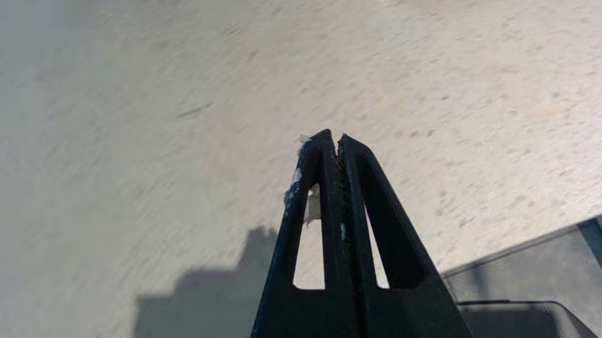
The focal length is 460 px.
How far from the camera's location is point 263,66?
1.080 feet

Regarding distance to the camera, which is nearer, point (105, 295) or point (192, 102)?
point (105, 295)

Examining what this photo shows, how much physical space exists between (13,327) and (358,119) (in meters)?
0.251

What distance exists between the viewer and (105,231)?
0.949 ft

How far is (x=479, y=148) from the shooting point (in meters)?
0.305

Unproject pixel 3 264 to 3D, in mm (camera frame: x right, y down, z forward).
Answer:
(-187, 60, 283)

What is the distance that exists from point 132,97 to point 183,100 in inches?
1.47

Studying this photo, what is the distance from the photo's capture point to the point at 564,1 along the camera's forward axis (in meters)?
0.348

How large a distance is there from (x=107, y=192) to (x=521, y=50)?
30.5cm

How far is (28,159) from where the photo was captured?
0.307 meters

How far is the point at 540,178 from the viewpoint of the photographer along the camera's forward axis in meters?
0.297

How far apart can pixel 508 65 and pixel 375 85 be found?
0.097 meters

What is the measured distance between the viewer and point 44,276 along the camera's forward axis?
0.919ft

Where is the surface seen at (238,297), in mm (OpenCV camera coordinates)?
(-37, 77, 273)

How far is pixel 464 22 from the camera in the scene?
341 millimetres

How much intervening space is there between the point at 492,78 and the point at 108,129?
0.270 m

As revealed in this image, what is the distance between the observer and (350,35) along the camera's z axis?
0.337 meters

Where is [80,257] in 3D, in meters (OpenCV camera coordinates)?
(-0.138, 0.055, 0.283)

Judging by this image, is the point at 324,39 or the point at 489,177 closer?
the point at 489,177

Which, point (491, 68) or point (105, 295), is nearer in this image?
point (105, 295)

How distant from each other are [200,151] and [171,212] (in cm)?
4.5
